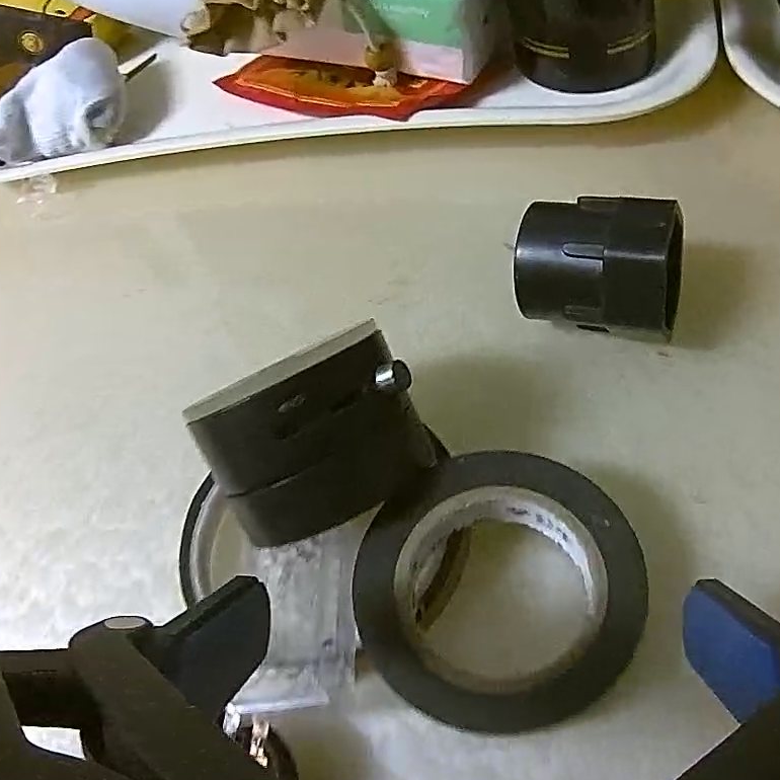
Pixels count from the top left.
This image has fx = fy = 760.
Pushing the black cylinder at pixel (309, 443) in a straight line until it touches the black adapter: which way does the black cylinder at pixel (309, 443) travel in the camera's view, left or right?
right
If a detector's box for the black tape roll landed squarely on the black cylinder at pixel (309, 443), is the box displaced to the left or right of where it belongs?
left
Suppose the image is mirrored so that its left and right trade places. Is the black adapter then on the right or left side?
left
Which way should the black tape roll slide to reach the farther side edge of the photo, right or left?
left
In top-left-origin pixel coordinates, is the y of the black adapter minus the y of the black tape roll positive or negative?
negative
